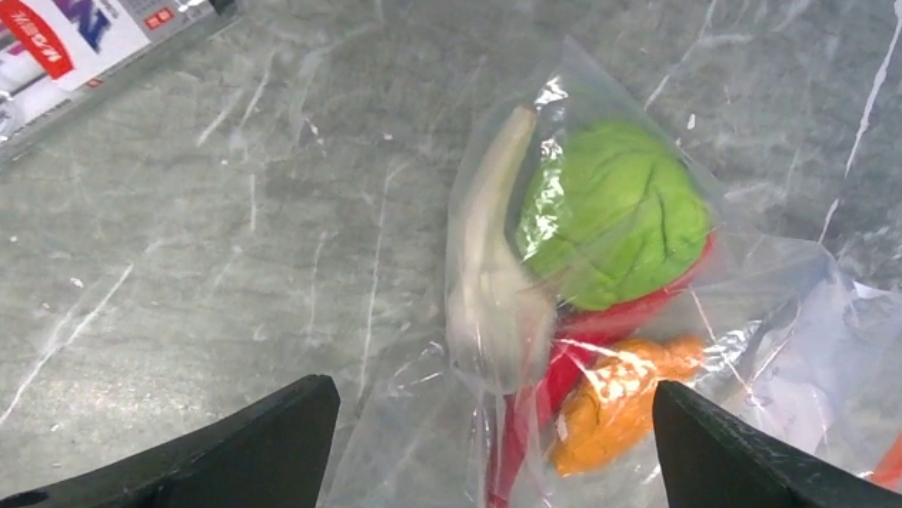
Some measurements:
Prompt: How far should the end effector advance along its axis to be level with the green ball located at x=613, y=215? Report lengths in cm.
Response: 7.6 centimetres

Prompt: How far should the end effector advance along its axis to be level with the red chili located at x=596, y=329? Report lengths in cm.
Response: 7.6 centimetres

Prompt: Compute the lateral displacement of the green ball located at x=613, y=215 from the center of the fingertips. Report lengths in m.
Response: 0.038 metres right

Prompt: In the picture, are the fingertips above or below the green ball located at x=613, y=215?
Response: below

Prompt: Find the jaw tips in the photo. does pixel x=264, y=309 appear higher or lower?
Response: higher

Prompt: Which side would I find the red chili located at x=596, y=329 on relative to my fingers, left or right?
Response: right

